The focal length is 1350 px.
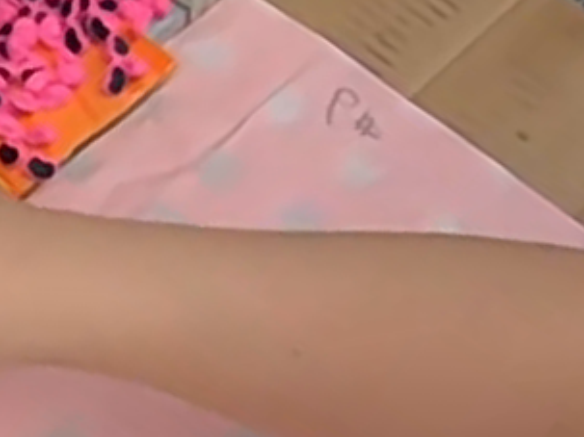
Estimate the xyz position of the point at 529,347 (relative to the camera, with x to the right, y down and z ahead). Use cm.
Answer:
(6.5, 3.6, 38.0)

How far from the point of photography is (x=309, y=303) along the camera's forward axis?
0.389 meters

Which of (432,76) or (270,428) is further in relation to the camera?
(432,76)

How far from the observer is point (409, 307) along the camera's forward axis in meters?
0.386

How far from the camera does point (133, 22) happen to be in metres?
0.540

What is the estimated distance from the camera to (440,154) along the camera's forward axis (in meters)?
0.545

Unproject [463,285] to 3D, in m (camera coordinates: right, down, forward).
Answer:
(0.048, 0.019, 0.387)

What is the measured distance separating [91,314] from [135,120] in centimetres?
15.5

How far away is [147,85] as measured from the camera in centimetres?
52.1

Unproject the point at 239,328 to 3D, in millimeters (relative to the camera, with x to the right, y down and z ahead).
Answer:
(-15, 32, 391)

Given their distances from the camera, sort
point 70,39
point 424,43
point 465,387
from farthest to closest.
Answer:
point 424,43
point 70,39
point 465,387

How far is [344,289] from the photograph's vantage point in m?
0.388

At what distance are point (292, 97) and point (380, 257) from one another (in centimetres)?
17.5

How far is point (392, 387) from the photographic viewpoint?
1.274 feet

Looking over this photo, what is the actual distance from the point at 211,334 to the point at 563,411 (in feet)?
0.330

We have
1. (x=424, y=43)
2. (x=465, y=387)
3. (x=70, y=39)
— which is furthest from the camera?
(x=424, y=43)

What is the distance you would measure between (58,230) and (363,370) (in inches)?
3.85

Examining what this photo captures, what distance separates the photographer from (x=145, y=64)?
1.716ft

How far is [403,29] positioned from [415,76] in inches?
1.11

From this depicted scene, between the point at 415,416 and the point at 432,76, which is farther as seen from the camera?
the point at 432,76

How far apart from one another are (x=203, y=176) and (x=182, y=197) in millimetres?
14

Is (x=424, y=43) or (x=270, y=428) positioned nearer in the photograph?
(x=270, y=428)

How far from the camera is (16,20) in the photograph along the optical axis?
1.705ft
